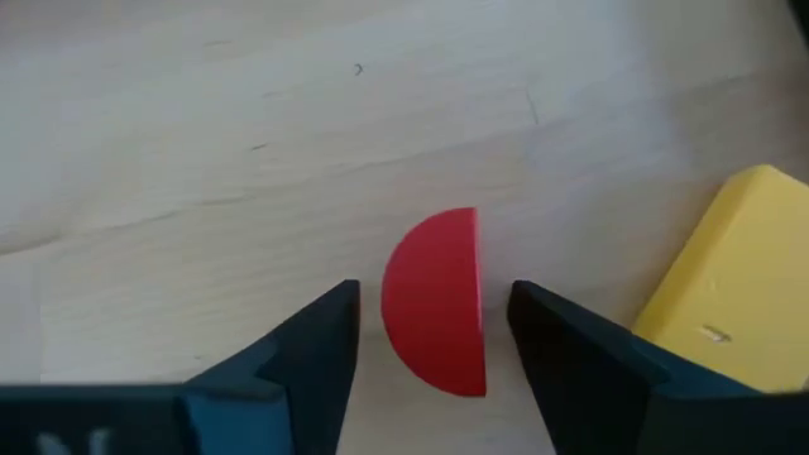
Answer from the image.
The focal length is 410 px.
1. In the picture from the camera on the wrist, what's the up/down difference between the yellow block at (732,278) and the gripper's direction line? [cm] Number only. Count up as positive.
+1.4
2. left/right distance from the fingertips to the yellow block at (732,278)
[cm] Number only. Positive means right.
+6.2
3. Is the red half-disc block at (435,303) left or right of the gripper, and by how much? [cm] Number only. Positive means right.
-0.3
